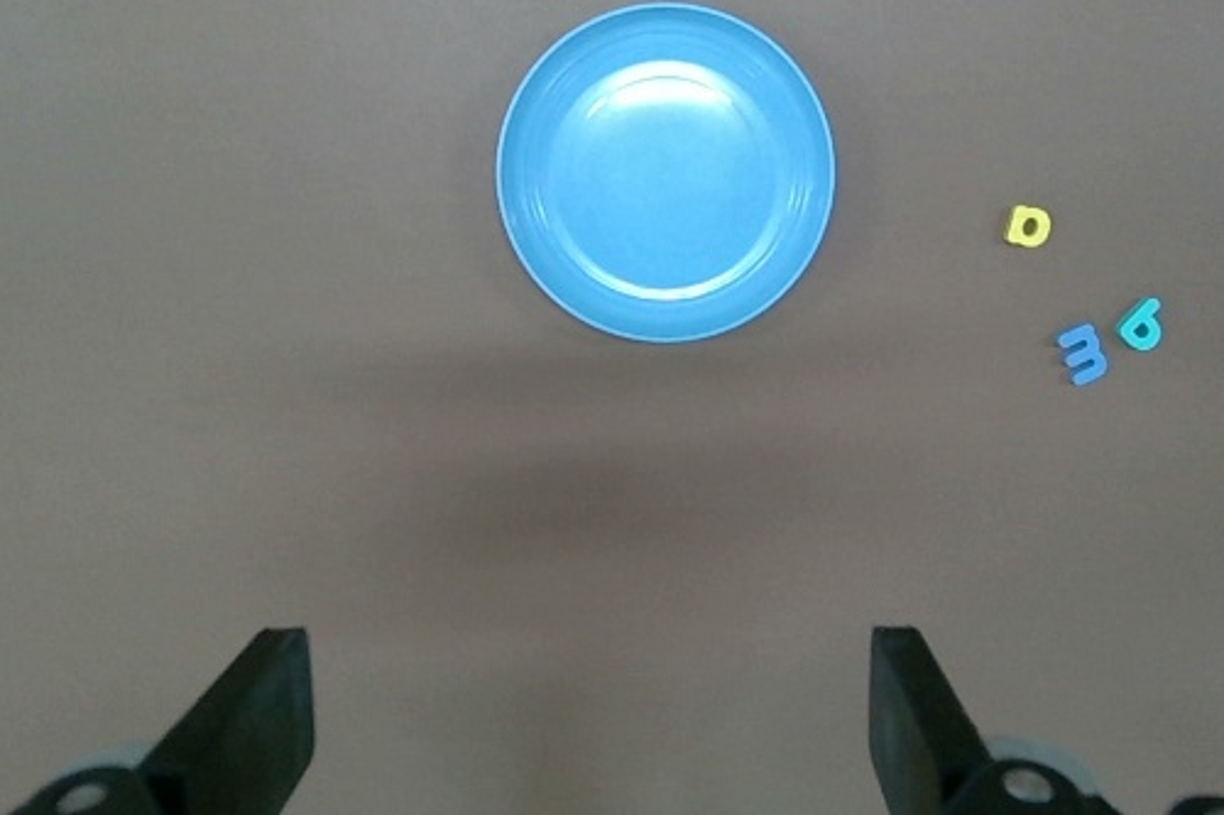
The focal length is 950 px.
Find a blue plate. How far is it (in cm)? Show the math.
Location: (664, 170)
Edge pixels: (665, 3), (665, 341)
Apparent size = 341 − 3 = 338 px
Real size ≈ 19.7 cm
Depth = focal length × real size / apparent size = 950 × 19.7 / 338 = 55.4 cm
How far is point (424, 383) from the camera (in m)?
0.590
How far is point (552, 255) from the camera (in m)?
0.567
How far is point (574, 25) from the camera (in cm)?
56.2
